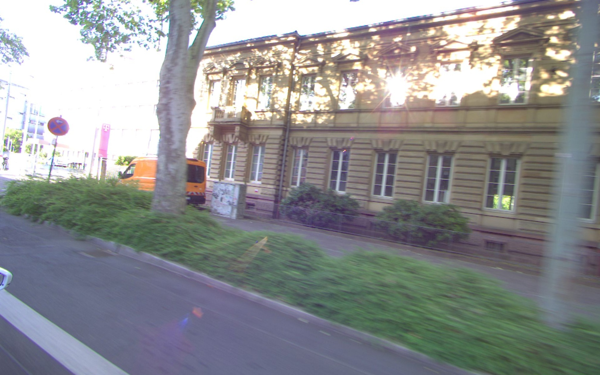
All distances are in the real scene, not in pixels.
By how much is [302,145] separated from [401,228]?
8110 millimetres

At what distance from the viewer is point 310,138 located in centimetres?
1744

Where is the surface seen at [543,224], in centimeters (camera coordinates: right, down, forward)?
(950, 108, 1207)

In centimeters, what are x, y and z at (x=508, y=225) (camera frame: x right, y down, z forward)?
(859, 120, 1278)

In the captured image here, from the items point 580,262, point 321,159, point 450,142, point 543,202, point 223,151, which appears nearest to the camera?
point 580,262

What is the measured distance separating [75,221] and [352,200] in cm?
981

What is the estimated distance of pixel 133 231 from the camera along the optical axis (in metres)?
6.20

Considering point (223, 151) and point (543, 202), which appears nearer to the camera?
point (543, 202)

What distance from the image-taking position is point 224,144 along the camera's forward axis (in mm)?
20190

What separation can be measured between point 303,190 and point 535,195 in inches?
368

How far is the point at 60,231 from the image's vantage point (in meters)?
7.38

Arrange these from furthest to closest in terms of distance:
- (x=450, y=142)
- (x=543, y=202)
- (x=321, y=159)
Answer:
(x=321, y=159) > (x=450, y=142) > (x=543, y=202)

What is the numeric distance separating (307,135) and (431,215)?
8732 mm

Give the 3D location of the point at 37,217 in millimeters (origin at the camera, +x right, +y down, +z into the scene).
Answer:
(-6967, 559, 8136)

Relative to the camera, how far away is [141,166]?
50.4 feet

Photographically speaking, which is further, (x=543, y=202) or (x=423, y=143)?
(x=423, y=143)

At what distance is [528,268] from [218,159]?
55.8 ft

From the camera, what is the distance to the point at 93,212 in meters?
7.10

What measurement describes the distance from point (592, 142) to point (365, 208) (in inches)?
492

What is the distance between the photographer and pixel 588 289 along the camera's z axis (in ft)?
27.3

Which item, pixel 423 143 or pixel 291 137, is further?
pixel 291 137

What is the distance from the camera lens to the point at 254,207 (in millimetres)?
18904

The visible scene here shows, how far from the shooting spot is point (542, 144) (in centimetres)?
1224
